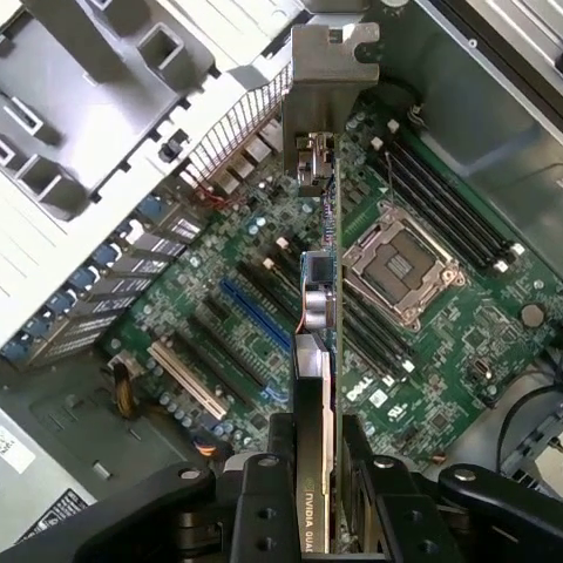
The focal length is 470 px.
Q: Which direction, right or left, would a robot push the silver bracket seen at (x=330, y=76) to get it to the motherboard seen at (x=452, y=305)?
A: Right.
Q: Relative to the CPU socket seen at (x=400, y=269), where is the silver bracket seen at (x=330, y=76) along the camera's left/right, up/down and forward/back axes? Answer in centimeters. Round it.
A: Left: 9 centimeters, up: 4 centimeters and back: 27 centimeters.
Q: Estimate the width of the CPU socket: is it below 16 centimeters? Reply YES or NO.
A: YES.
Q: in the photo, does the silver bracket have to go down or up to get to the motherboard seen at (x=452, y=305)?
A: Down.
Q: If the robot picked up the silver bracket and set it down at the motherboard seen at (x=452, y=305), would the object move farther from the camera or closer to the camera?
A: Farther.
